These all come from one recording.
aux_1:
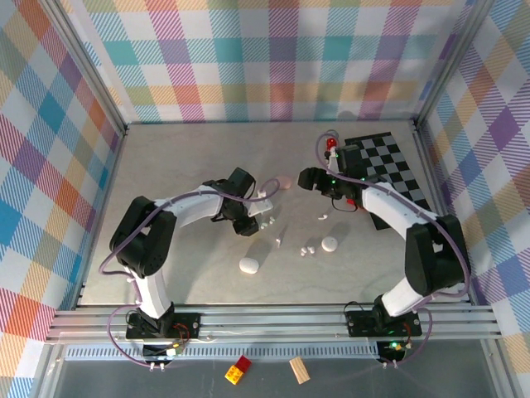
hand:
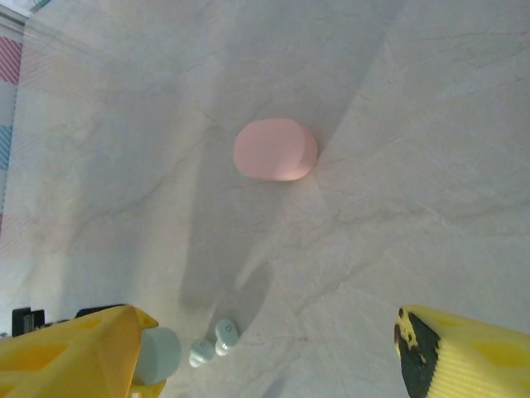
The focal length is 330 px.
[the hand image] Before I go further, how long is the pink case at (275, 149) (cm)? Around 6.1 centimetres, longest side.
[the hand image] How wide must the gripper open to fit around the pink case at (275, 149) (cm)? Maybe 4.2 centimetres.
